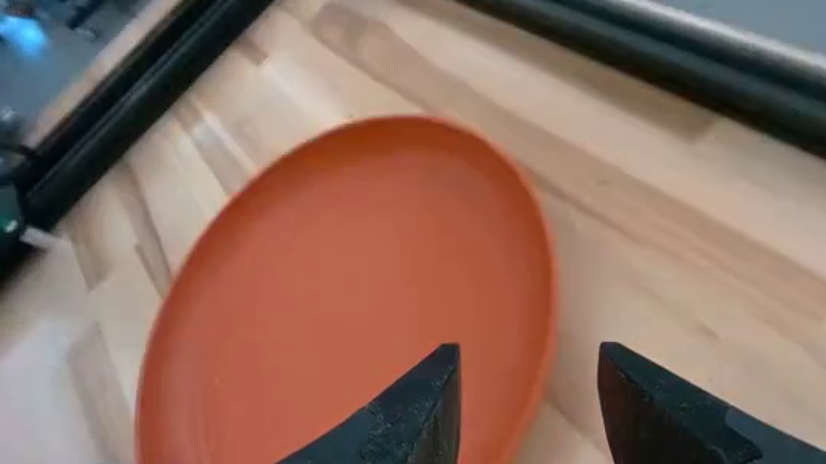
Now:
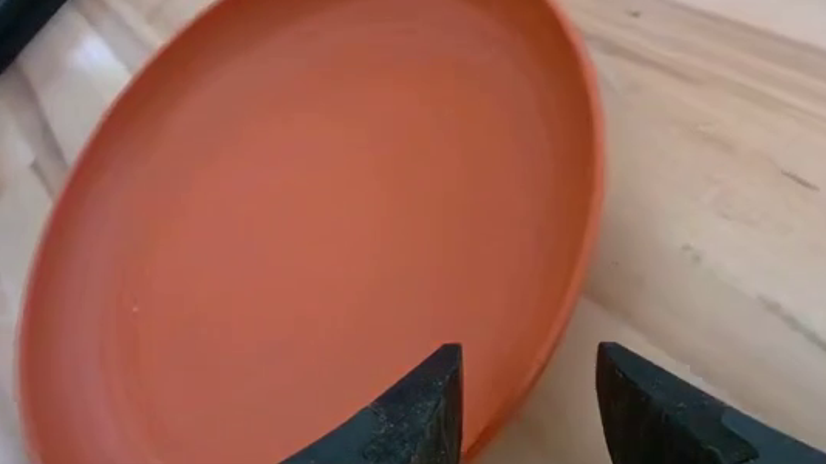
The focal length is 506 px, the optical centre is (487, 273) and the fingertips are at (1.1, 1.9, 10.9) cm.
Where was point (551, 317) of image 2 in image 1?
[522, 406]
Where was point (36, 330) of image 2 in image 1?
[148, 404]
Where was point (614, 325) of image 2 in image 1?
[570, 430]
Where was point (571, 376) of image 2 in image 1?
out of view
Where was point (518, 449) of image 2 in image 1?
out of view
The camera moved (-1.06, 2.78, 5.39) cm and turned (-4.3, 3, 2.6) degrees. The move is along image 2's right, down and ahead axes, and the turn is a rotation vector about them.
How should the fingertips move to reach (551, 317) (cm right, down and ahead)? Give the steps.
Same point in image 1: (522, 406)
Lens distortion: small
With the camera's turn undone = (522, 406) rotated by (4.3, -3, -2.6) degrees = (500, 365)
Parallax in x = 500 - 551 = -51 px
Pixels from centre = 500 - 487 = 13 px
Depth = (focal length * move right - pixels from centre * move ahead) / parallax = (506 * (-1.06) - 13 * 5.39) / (-51) = (-536.36 - 70.07) / (-51) = -606.43 / (-51) = 11.9 cm
Right of the camera = (x - centre x) * depth / focal length = (551 - 487) * 11.9 / 506 = 1.5 cm
Down from the camera = (y - centre y) * depth / focal length = (317 - 273) * 11.9 / 506 = 1.0 cm
Offset = (right, down, depth) - fingertips = (1.5, 1.0, 11.9) - (1.1, 1.9, 10.9) = (0.4, -0.9, 1.0) cm
Would closing now pinch that exact spot? maybe
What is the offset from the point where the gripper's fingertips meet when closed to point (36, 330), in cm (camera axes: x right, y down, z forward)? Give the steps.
Same point in image 1: (148, 404)
Lens distortion: small
With the camera's turn undone = (148, 404) rotated by (4.3, -3, -2.6) degrees = (120, 384)
Parallax in x = 120 - 36 = 84 px
Pixels from centre = 120 - 487 = -367 px
Depth = (focal length * move right - pixels from centre * move ahead) / parallax = (506 * (-1.06) - (-367) * 5.39) / 84 = (-536.36 - (-1978.13)) / 84 = 1441.77 / 84 = 17.2 cm
Right of the camera: about -15.6 cm
Down from the camera: about 2.0 cm
Offset = (right, down, depth) - fingertips = (-15.6, 2.0, 17.2) - (1.1, 1.9, 10.9) = (-16.7, 0.1, 6.3) cm
Would closing now pinch that exact spot? no
